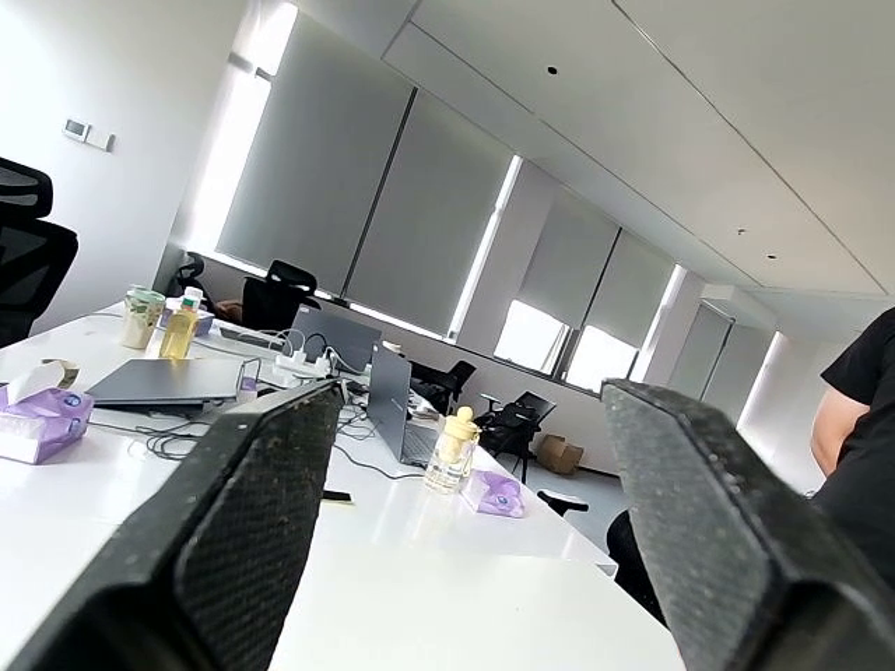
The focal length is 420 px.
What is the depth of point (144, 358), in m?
1.01
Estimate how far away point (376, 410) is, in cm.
113.0
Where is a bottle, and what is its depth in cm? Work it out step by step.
Location: (457, 441)
Edge pixels: (440, 490), (471, 408)
Span in pixels = sqrt((471 - 440)^2 + (490 - 408)^2) = 88 px
Physical span ≈ 18.8 cm
Depth = focal length * physical span / span in pixels = 420 * 18.8 / 88 = 89.7 cm
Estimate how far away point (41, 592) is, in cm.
35.4
